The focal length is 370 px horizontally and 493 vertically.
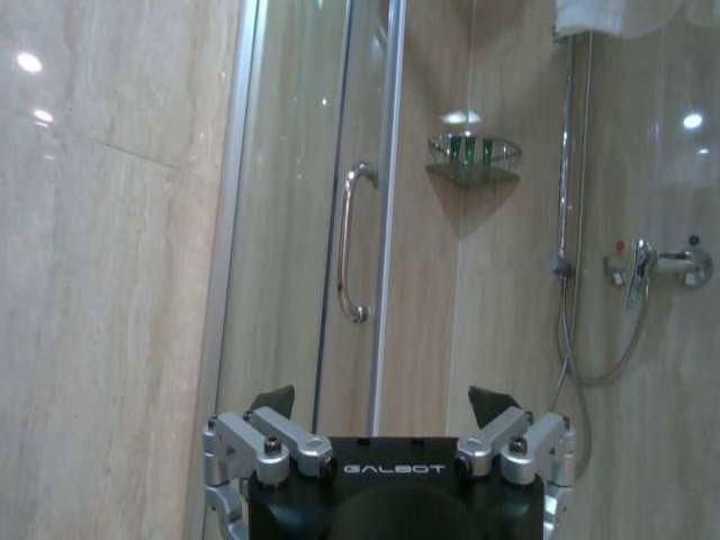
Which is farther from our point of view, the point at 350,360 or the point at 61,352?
the point at 350,360

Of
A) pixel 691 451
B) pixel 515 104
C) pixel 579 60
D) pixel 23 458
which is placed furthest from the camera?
pixel 515 104

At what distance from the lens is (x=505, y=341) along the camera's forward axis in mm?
1137

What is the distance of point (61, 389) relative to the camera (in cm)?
61.9

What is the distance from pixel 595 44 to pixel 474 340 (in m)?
0.724

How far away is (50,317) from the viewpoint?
2.000ft

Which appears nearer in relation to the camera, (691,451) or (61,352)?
(61,352)

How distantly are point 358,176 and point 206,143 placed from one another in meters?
0.456

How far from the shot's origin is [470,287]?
4.125ft

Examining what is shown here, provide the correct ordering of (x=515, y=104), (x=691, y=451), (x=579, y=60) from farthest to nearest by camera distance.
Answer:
(x=515, y=104) → (x=579, y=60) → (x=691, y=451)

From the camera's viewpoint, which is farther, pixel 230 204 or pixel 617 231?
pixel 617 231

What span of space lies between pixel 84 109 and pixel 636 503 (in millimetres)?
1304

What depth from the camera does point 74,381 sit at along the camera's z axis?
630 mm

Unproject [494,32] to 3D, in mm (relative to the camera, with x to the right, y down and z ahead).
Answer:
(479, -657, 1291)

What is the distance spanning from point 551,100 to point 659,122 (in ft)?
0.943

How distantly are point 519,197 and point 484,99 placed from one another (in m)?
0.322

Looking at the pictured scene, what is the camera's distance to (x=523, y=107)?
118.4 cm

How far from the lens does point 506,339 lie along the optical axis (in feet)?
3.723

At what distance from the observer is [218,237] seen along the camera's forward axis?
2.526 ft

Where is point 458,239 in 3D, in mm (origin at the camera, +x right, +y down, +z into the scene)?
(354, -105, 1312)

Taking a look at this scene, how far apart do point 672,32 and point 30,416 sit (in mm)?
1468

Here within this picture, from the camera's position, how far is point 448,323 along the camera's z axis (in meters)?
1.277

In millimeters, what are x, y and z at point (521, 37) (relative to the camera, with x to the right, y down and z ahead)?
(540, -602, 1209)
